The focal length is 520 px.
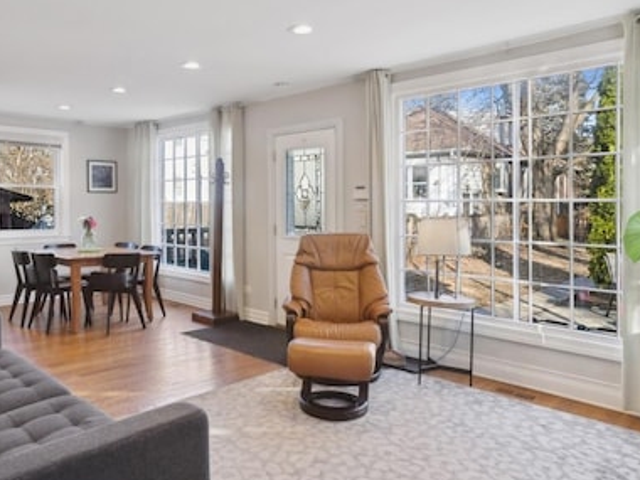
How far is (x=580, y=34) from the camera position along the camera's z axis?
3.69 meters

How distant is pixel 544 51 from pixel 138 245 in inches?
211

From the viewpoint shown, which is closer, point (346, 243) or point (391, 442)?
point (391, 442)

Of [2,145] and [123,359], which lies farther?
[2,145]

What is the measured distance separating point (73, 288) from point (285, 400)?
113 inches

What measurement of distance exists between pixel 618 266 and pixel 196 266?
15.5 feet

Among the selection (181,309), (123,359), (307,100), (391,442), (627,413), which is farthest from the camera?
(181,309)

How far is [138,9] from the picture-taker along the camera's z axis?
294 centimetres

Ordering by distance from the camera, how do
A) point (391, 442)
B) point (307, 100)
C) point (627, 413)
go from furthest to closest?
point (307, 100) > point (627, 413) > point (391, 442)

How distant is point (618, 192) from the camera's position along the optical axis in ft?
12.0

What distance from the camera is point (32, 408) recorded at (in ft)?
6.64

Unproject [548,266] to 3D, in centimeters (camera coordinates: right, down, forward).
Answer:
(162, 19, 405)

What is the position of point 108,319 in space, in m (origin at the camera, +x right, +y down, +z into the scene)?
(-2.22, 0.83, 5.26)

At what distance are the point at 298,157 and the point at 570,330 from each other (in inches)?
112

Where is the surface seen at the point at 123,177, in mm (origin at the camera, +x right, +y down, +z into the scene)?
(-2961, -939, 7513)

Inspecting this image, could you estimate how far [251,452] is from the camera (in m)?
2.77

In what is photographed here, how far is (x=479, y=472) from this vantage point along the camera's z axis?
2696mm

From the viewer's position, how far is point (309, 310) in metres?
3.91

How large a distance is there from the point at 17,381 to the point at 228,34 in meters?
2.50

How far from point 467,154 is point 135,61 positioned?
2780mm

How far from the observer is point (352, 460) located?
2.73 m

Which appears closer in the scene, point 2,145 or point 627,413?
point 627,413

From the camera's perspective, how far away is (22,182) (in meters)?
6.40
